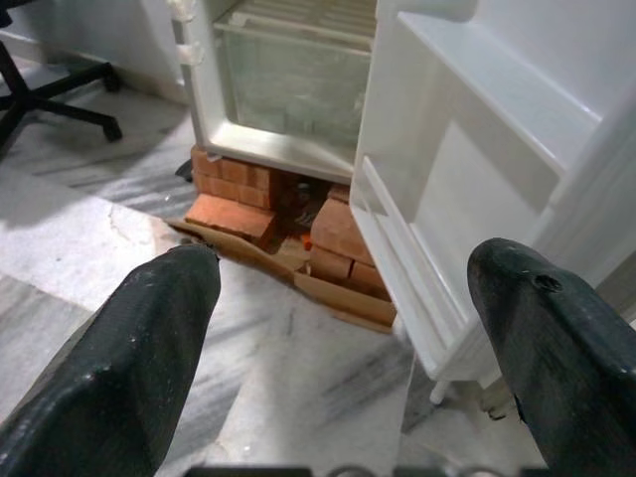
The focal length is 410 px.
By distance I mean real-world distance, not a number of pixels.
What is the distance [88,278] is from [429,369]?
79.0 cm

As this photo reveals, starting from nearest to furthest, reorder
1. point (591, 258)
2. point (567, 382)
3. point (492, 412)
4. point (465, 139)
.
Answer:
1. point (567, 382)
2. point (591, 258)
3. point (465, 139)
4. point (492, 412)

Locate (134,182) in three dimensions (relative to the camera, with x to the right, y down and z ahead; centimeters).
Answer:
(-52.3, -15.8, 112.7)

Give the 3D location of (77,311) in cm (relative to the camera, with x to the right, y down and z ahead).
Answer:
(-52.7, 15.7, 86.7)

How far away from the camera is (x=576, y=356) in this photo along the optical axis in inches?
2.45

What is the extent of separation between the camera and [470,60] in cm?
38.6

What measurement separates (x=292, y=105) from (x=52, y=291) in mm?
672

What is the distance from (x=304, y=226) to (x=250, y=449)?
1.732 ft

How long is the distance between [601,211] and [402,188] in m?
0.374

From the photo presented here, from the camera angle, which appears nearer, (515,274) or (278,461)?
(515,274)

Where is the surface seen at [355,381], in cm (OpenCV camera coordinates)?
(6.8, 28.5, 80.8)

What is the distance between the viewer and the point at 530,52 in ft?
1.177

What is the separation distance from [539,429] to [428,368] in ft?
1.491

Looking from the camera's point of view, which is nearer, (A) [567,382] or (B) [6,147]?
(A) [567,382]

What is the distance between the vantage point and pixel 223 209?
0.985 meters

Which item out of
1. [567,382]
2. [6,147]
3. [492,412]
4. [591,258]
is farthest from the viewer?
[6,147]

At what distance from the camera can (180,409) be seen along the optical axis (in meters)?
0.081

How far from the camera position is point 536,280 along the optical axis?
7.5cm

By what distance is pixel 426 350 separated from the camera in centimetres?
51.1

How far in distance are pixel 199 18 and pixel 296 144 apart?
301mm

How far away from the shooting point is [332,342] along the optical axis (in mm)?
855

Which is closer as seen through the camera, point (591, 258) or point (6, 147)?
point (591, 258)

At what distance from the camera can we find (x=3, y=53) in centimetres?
112.3
